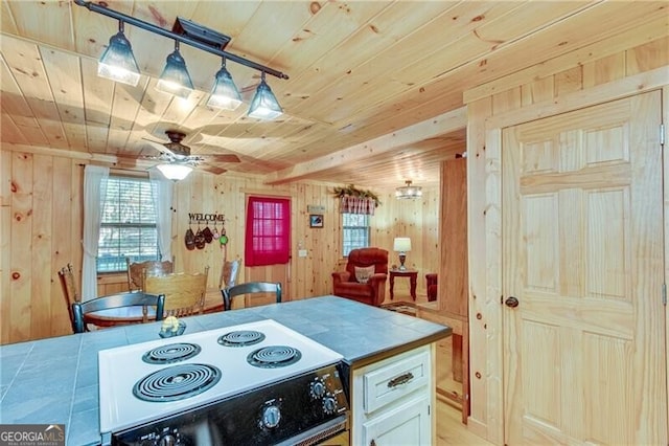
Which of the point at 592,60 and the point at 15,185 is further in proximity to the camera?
the point at 15,185

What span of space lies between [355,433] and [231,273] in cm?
281

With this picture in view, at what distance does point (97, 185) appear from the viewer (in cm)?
386

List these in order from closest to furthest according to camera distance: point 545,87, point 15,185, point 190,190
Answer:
1. point 545,87
2. point 15,185
3. point 190,190

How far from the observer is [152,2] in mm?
1275

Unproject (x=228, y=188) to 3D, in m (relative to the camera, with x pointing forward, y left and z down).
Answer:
(4.89, 1.62, -0.52)

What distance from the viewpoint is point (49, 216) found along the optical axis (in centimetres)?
365

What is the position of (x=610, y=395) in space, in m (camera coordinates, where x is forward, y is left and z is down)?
(1.65, -1.42, 0.88)

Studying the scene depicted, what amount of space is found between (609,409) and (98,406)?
88.7 inches

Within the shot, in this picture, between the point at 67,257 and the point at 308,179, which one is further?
the point at 308,179

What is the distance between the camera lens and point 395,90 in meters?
2.13

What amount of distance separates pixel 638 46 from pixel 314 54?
1578 millimetres

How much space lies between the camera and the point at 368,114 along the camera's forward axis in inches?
101

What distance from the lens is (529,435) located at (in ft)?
6.32

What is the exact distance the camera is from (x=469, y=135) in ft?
7.32

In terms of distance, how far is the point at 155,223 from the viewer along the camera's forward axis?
14.0 feet

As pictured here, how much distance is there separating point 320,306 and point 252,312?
43 cm

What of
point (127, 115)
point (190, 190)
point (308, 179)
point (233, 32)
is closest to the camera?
point (233, 32)

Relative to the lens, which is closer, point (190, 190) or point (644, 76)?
point (644, 76)

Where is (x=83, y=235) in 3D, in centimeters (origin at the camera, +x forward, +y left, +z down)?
(378, 296, 14)

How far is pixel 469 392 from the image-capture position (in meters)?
2.29

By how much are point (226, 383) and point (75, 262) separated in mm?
3887

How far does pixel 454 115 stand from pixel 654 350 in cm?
185
